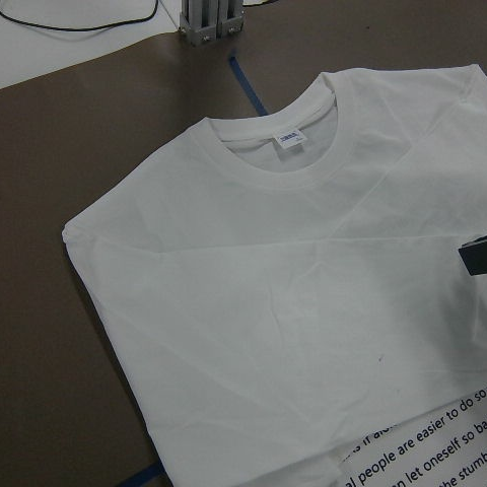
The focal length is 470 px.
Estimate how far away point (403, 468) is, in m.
0.412
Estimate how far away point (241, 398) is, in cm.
41.1
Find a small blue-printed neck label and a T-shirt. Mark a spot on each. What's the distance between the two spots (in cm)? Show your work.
Small blue-printed neck label: at (293, 137), depth ≈ 51.3 cm
T-shirt: at (290, 306), depth ≈ 44.8 cm
Difference across the image ≈ 17.6 cm
Depth difference = 51.3 - 44.8 = 6.5 cm
Distance = √(difference across the image² + depth difference²) = √(17.6² + 6.5²) = 18.8 cm
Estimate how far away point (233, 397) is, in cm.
41.1
